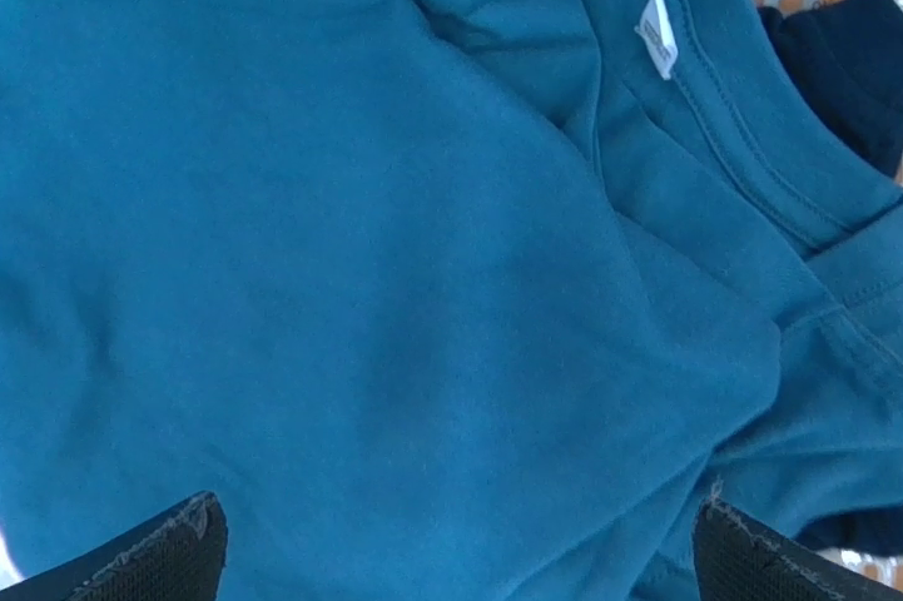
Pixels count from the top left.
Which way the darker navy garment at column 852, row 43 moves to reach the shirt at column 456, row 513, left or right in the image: left.
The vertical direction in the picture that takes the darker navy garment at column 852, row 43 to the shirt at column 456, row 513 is down.
